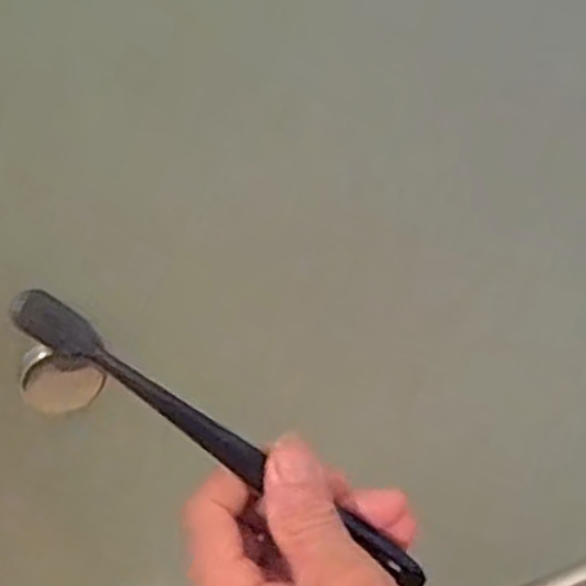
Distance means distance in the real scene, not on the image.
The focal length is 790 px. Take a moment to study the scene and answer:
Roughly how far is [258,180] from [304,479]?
8.53 inches

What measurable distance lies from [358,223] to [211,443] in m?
0.217

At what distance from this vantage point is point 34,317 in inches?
9.28

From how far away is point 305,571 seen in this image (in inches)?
9.43

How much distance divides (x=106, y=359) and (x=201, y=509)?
0.056 metres

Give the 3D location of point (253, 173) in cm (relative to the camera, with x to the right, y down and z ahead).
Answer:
(-2.2, -6.6, 43.5)

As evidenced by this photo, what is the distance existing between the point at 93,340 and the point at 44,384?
0.038 metres

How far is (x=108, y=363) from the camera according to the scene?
24.4 centimetres

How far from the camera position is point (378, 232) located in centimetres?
45.4

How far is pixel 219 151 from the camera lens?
1.405 ft

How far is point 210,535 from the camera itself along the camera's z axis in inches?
9.62

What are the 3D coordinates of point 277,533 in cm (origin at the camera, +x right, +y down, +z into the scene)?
(-0.5, 7.8, 25.5)

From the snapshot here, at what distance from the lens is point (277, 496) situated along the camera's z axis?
26.0 cm

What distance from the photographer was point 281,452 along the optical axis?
266 millimetres

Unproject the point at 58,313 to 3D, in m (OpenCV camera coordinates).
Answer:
(-0.072, 0.006, 0.239)

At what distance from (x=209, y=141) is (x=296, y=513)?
23.3cm

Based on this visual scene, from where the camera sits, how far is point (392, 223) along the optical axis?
1.475 ft
